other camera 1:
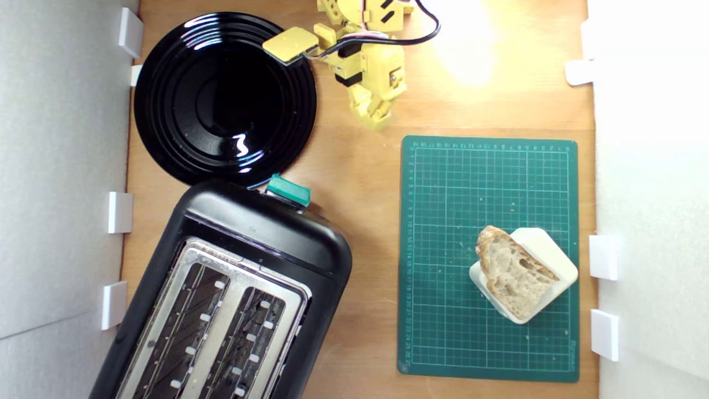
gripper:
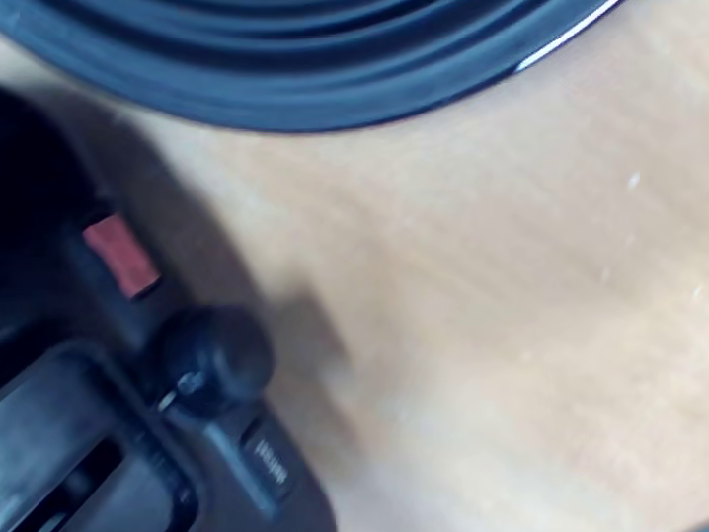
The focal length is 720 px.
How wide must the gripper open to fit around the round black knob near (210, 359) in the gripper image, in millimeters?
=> approx. 38 mm
